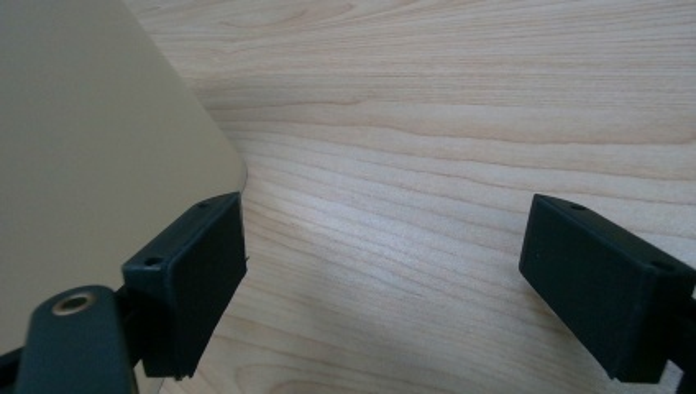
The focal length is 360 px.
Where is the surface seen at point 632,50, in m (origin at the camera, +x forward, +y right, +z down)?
(0.140, 0.113, -0.058)

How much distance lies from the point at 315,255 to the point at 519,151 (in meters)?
0.085

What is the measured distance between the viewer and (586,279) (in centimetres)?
7.1

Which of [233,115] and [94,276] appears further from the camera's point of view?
[233,115]

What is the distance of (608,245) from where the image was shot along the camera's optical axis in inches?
2.59

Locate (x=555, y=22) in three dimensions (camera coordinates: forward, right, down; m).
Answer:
(0.165, 0.097, -0.081)

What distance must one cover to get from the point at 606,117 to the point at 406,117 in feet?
0.247

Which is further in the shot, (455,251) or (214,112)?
(214,112)

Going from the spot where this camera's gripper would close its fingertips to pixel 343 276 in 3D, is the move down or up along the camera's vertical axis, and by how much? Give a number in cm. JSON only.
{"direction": "down", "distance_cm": 2.2}

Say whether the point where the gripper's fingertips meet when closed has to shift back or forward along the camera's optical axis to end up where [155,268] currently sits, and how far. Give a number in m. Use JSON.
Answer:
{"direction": "back", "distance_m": 0.051}

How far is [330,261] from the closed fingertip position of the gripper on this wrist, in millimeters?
31

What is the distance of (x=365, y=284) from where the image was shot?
12.2 centimetres

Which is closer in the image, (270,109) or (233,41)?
(270,109)

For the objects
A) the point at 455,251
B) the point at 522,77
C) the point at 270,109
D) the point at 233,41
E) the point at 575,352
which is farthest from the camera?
the point at 233,41

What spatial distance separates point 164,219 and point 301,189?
0.058 meters

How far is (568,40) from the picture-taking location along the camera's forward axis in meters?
0.155

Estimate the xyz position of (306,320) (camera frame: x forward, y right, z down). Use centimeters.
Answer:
(12.2, -1.4, 4.3)

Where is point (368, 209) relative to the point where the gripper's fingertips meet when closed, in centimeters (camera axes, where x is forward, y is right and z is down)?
(2.8, -0.1, -0.2)

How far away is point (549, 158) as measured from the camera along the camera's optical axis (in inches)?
4.93

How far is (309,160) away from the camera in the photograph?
0.169m

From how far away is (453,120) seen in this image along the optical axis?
0.151 metres

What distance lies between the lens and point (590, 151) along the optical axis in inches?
4.78

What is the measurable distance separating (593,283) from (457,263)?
0.158ft

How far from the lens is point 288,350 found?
0.118 metres

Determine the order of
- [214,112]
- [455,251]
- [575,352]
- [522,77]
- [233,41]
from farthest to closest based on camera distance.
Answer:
[233,41] > [214,112] > [522,77] > [455,251] > [575,352]

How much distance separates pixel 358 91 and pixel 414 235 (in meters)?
0.093
